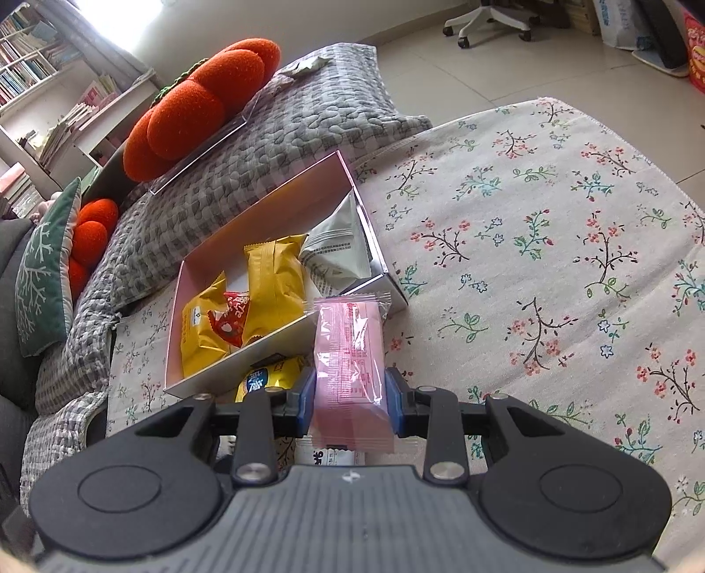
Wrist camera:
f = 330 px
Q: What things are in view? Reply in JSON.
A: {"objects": ["gripper", "pink packet", "open box", "yellow packets", "red packet", "white packet", "floral cloth", "grey quilted covers", "orange cushions", "green cushion", "bookshelf", "books", "office chair base", "tiled floor"]}
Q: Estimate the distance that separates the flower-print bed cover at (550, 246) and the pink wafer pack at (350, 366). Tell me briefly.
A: Best guess: 0.188m.
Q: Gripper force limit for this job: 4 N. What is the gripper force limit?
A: The gripper force limit is 4 N.
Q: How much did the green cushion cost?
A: Can't tell from the photo.
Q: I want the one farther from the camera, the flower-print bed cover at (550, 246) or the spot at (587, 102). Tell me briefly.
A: Probably the spot at (587, 102).
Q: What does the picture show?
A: A black gripper holds a pink packet in front of an open box of snack-like packets on a floral cloth, with a sofa and bookshelf behind.
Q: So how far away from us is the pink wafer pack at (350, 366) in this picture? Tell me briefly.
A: Approximately 0.138m.
